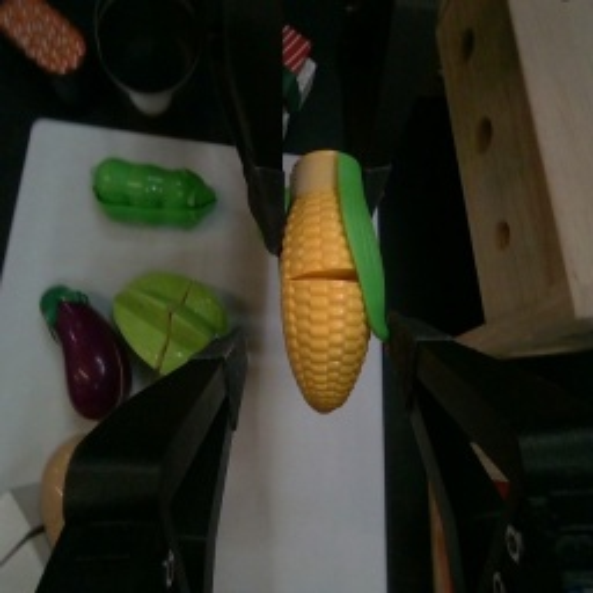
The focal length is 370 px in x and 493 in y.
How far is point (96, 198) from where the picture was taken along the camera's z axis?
0.254 meters

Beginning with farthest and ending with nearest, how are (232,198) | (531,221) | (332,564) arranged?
(232,198), (332,564), (531,221)

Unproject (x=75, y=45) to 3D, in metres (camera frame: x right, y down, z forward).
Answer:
(-0.165, -0.138, 0.266)

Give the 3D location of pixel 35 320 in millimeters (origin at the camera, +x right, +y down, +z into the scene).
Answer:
(-176, 13, 242)

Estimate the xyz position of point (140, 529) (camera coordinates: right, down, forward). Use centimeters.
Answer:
(-3.1, 3.4, 7.0)

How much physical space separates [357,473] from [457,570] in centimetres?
16.1

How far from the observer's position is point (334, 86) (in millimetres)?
335

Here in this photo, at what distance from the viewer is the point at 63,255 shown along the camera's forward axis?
0.838 feet

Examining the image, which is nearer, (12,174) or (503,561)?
(503,561)

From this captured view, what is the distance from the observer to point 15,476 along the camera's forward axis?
219 millimetres

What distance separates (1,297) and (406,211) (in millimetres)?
308

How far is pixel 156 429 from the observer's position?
81 mm

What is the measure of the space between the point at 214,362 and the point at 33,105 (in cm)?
27.5

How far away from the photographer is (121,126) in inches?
11.33

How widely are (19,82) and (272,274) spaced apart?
22.7 cm

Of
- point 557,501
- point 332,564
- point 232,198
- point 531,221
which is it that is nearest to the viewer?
point 557,501

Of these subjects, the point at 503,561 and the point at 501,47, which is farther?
the point at 501,47

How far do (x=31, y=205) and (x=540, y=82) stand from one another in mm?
334

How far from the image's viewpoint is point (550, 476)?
7.1cm

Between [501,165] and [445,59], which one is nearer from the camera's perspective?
[501,165]

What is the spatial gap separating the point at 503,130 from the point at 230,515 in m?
0.248

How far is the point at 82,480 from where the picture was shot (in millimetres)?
71

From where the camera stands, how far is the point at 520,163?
206 millimetres
